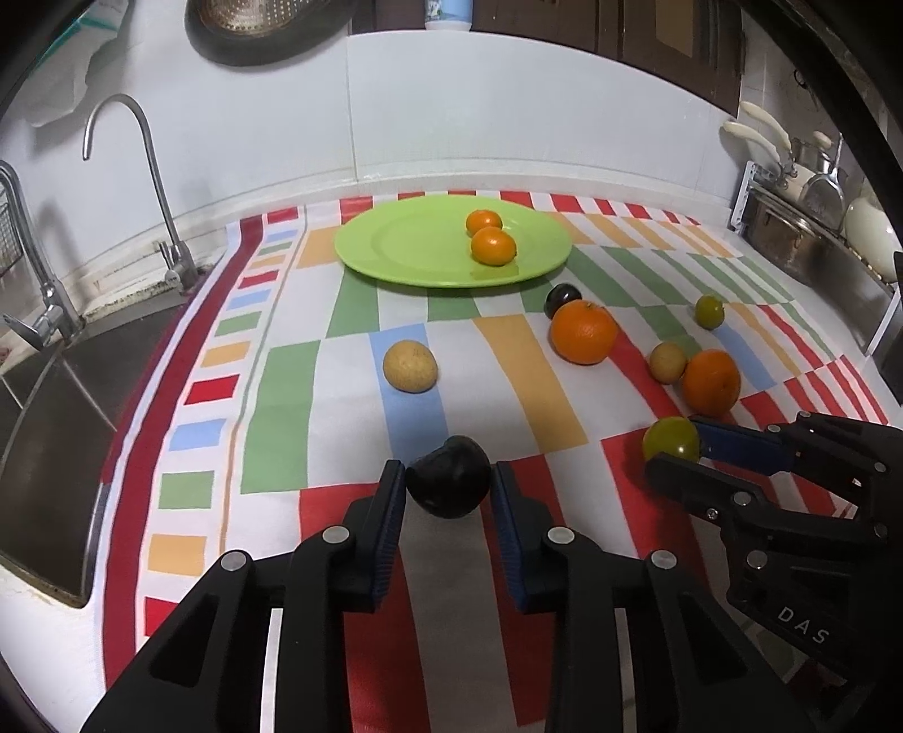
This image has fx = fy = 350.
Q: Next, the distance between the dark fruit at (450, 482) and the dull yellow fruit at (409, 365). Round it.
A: about 0.08m
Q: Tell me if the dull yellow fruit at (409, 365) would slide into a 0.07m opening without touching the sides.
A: yep
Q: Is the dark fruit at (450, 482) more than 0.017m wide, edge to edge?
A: yep
